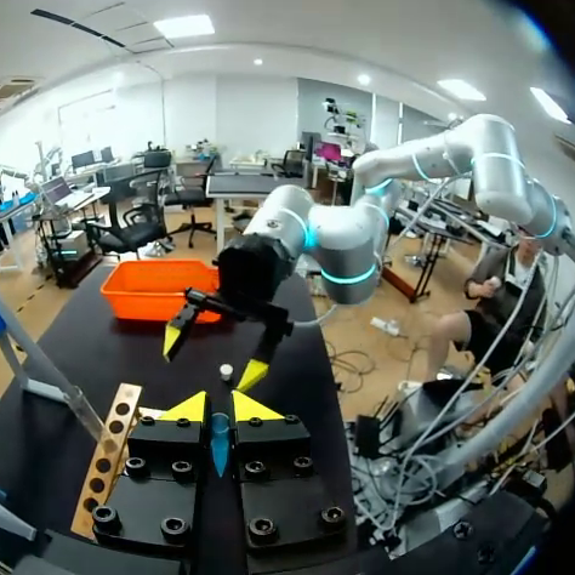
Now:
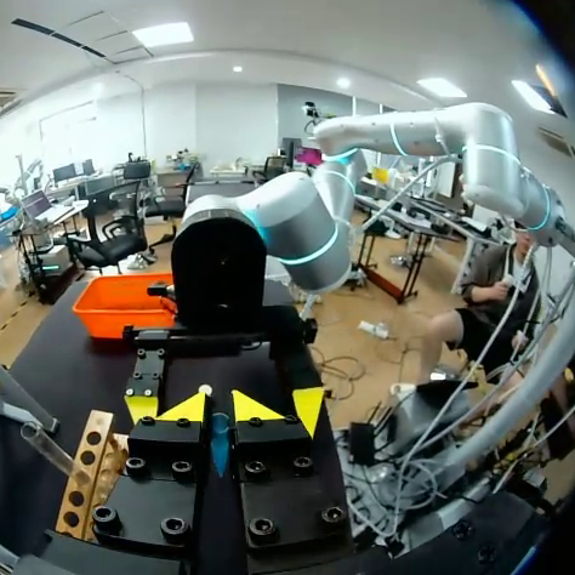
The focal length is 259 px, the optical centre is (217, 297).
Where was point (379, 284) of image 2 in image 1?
[393, 282]
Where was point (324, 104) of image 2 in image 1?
[344, 101]
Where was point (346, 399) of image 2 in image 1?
[354, 393]
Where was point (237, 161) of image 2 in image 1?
[256, 154]
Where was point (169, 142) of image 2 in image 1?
[188, 132]
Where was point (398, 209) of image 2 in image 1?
[414, 209]
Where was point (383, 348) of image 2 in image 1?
[394, 346]
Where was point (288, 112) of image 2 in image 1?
[308, 106]
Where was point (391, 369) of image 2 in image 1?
[400, 366]
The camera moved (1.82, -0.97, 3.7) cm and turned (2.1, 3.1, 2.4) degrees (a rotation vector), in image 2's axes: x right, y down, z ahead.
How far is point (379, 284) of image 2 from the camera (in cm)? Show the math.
In image 1: (393, 282)
Lens distortion: too large to triangulate
Estimated depth ≈ 214.6 cm
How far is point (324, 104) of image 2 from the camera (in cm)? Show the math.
In image 1: (344, 101)
Lens distortion: too large to triangulate
Estimated depth ≈ 383.4 cm
